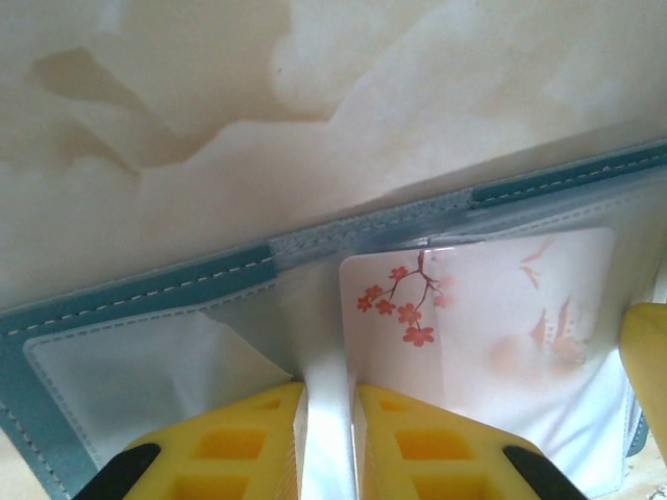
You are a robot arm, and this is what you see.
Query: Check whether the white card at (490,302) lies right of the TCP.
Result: yes
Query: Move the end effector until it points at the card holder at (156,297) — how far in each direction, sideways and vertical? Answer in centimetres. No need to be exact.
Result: left: 3 cm, up: 3 cm
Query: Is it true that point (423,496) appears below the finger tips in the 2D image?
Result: yes
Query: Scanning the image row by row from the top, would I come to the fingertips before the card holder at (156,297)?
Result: no
